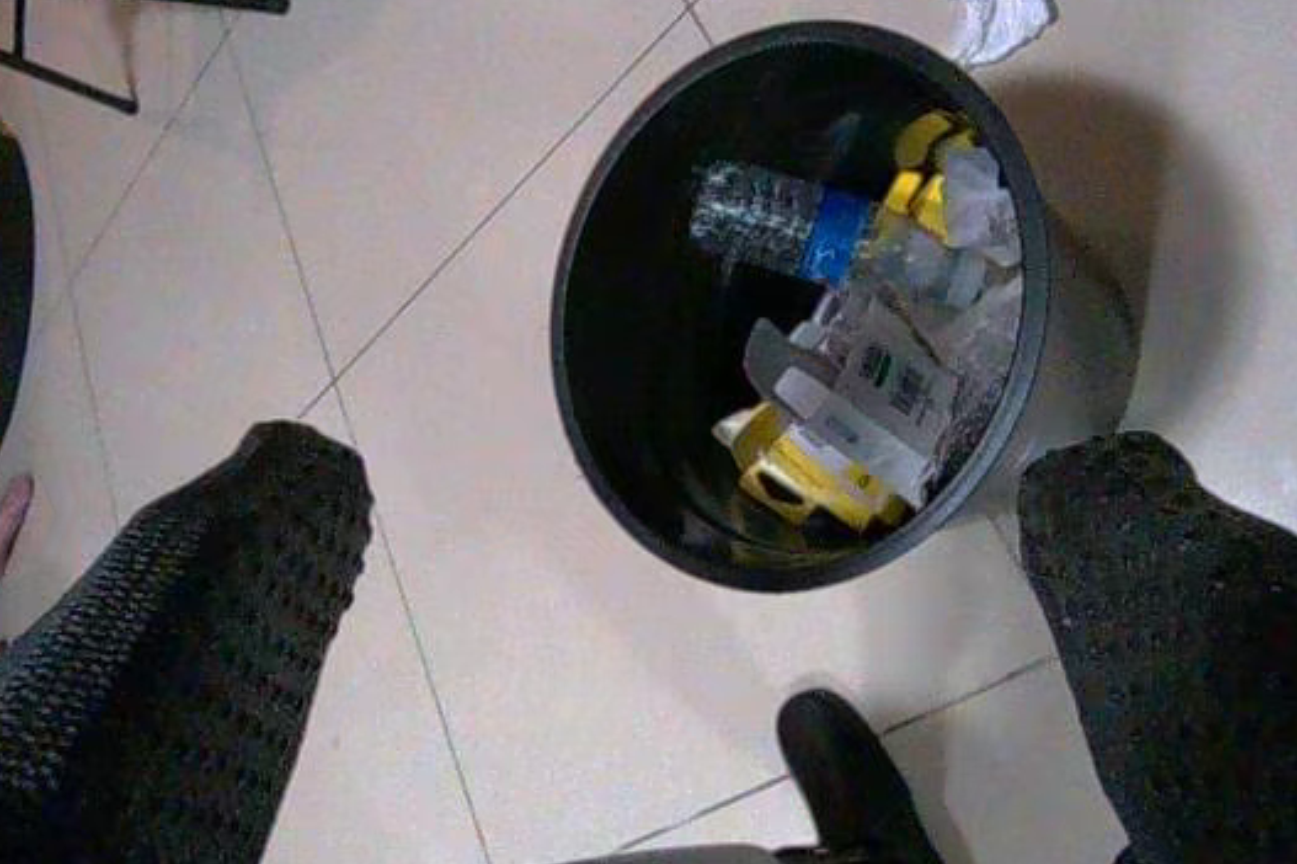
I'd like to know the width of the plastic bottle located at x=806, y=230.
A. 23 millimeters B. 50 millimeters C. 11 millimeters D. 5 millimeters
B.
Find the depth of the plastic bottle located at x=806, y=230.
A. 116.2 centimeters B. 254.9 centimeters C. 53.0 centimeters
C.
